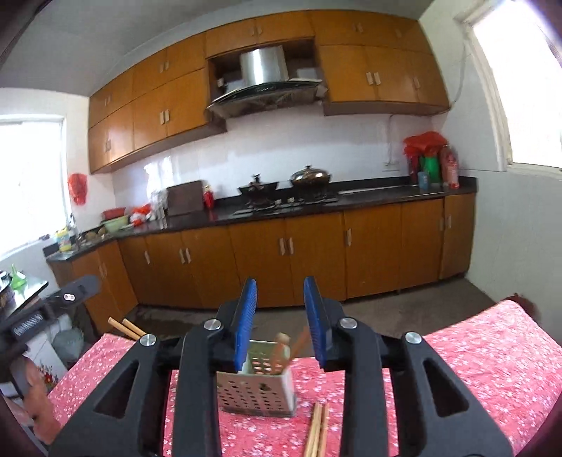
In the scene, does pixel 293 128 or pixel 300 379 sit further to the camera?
pixel 293 128

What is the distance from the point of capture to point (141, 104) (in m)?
1.441

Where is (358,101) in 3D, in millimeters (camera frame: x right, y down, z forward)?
(567, -932, 1318)

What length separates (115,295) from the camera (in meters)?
1.426

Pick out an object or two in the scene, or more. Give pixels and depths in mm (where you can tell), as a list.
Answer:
- red floral tablecloth (485, 359)
- perforated metal utensil holder (256, 390): 238 mm

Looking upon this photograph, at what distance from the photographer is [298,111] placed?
1720 mm

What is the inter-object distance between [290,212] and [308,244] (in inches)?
9.31

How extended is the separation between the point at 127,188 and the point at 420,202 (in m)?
2.888

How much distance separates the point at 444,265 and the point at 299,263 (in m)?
1.170

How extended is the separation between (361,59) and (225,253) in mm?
1813

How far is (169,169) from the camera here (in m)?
1.965

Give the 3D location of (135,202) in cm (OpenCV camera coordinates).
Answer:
(-166.9, -29.9, 208.9)

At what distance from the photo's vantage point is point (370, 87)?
127.3 cm

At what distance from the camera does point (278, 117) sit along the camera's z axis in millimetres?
1748

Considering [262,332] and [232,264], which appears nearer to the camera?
[262,332]

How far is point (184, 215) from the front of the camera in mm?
1873

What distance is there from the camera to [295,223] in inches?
54.19

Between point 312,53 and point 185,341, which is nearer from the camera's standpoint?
point 185,341
